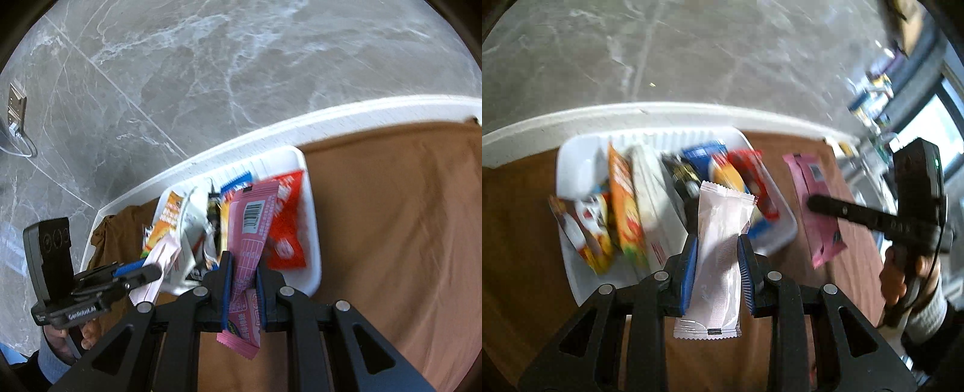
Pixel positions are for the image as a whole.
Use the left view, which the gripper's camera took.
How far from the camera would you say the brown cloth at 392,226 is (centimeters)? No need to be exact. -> 15 centimeters
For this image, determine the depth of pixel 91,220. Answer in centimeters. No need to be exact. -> 46 centimeters
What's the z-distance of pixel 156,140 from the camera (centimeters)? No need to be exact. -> 27 centimeters
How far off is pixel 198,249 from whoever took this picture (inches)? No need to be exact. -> 9 inches
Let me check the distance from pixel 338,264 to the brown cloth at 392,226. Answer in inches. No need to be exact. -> 3 inches
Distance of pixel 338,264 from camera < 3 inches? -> no
